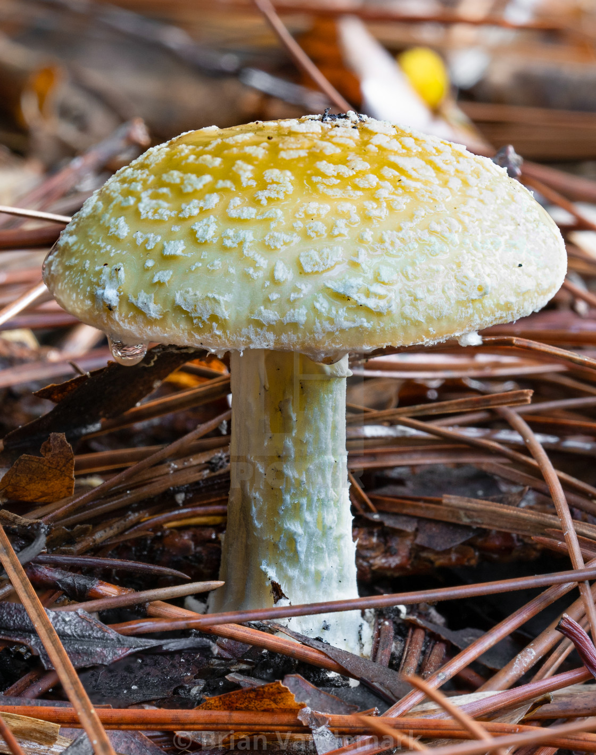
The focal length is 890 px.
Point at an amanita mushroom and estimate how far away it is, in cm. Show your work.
Location: (301, 305)
Endpoints: (214, 607), (357, 116)
Size in pixels = √((357 − 214)² + (607 − 116)²) = 511 px
Actual size ≈ 6.6 cm
Distance = focal length × actual size / size in pixels = 890 × 6.6 / 511 = 11.5 cm
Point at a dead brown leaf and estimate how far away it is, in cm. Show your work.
Location: (254, 699)
Endpoints: (198, 706), (294, 697)
Size in pixels = √((294 − 198)² + (706 − 697)²) = 96 px
Actual size ≈ 1.2 cm
Distance = focal length × actual size / size in pixels = 890 × 1.2 / 96 = 11.1 cm
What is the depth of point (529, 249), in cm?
11.7
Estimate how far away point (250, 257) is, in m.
0.108
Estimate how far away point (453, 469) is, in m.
0.170
